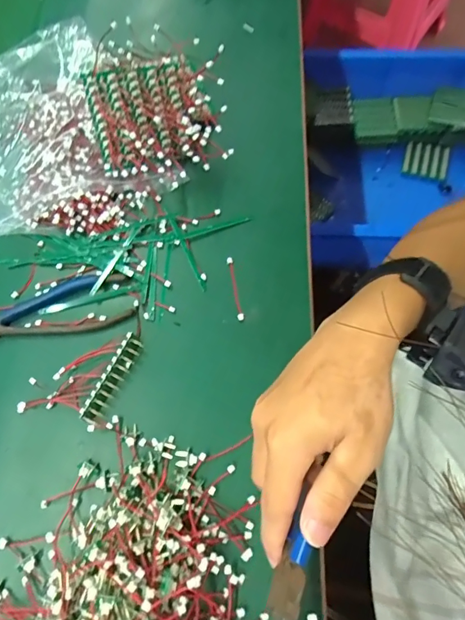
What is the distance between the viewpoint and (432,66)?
2.825ft

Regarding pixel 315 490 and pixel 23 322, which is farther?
pixel 23 322

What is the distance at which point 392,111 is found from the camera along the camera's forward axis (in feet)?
2.79

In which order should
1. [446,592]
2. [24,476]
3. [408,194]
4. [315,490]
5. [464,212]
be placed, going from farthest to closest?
[408,194] → [446,592] → [464,212] → [24,476] → [315,490]

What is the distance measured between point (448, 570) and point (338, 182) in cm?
65.2

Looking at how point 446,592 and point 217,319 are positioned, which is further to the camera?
point 446,592

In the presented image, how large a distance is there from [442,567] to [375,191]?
661 mm

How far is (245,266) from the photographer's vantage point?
38.3cm

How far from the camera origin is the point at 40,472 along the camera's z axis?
336mm

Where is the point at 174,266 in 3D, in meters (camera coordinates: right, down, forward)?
(-0.051, -0.038, 0.381)

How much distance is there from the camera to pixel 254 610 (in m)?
0.30

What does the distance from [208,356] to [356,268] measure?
0.51 meters

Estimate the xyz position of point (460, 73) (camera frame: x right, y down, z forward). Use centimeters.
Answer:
(47.6, -49.2, 87.8)

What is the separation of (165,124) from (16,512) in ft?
1.12

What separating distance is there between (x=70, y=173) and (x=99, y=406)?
206 millimetres

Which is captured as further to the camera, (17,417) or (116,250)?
(116,250)

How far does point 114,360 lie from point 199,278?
99 millimetres

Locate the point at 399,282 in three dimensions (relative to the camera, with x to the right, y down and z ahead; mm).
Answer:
(113, -19, 292)

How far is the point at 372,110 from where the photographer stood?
84.2 cm

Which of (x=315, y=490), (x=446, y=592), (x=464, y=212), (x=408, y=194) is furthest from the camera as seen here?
(x=408, y=194)

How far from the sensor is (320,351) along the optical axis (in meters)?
0.27

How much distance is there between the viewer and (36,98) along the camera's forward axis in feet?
1.42

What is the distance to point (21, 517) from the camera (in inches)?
12.81
